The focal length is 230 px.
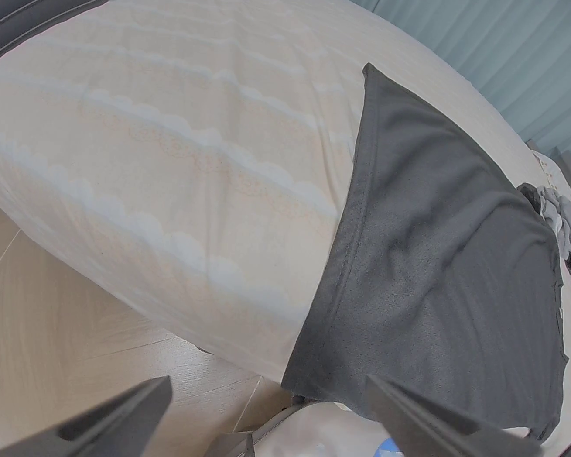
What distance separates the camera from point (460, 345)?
0.459 ft

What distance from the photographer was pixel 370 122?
8.72 inches

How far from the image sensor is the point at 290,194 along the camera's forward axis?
0.152 m

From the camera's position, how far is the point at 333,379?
12.8cm

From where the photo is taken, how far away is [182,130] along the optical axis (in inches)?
5.91

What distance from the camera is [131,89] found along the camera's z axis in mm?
156

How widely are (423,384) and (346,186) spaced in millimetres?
162

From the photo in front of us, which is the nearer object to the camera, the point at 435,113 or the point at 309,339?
the point at 309,339

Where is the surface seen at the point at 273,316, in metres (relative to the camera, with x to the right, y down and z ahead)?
(-0.007, 0.051, 0.125)

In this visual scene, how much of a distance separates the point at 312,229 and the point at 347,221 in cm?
2.7

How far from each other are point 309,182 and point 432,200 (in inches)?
4.80

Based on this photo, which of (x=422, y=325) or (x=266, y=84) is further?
(x=266, y=84)

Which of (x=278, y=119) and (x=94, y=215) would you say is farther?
(x=278, y=119)

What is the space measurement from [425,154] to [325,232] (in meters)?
0.178

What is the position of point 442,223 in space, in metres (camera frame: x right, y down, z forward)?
(0.141, -0.009, 0.183)

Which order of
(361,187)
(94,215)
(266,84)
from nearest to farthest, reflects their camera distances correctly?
(94,215) < (361,187) < (266,84)

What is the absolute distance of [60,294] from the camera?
1.245ft

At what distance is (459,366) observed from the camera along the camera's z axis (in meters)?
0.134

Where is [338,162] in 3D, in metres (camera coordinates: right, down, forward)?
(0.042, -0.053, 0.181)

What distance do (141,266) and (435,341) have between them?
211mm

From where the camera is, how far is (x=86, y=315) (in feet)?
1.251

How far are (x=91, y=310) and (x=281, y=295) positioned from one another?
53.5 centimetres

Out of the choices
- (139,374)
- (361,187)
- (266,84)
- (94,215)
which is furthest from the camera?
(139,374)
